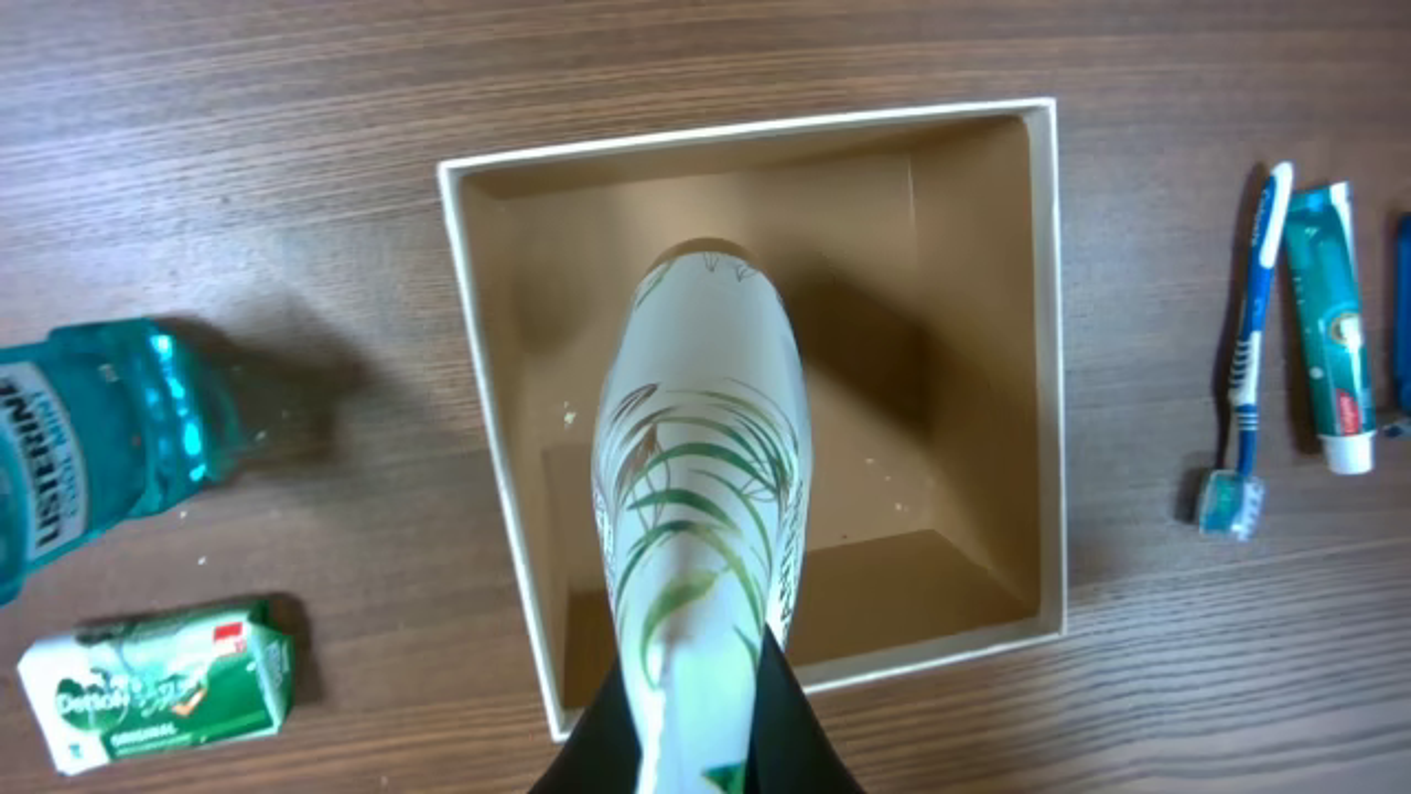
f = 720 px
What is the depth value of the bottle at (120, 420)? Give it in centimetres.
Approx. 24.6 cm.

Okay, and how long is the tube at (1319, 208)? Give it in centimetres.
Approx. 14.1 cm.

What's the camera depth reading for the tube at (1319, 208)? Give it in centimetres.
Approx. 33.8 cm.

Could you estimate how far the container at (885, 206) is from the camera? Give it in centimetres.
Approx. 31.9 cm.

